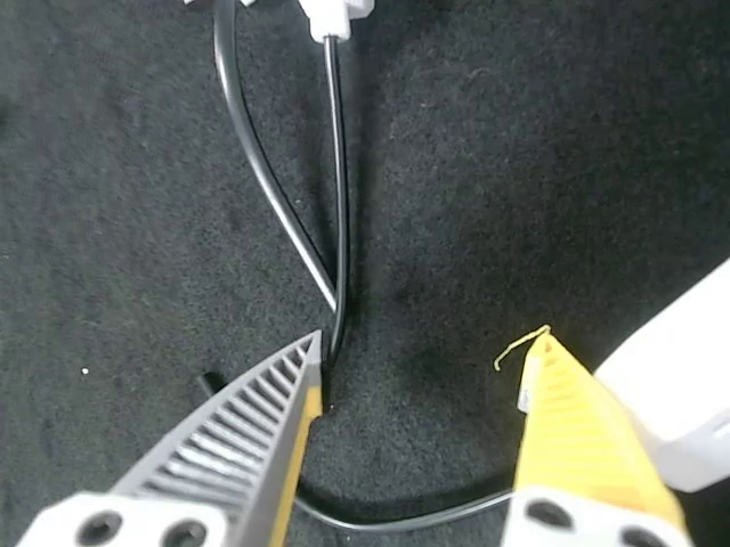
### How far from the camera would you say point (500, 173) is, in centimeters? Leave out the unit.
13.1

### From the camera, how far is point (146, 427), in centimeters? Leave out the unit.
17.8

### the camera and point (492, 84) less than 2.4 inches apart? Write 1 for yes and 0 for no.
0

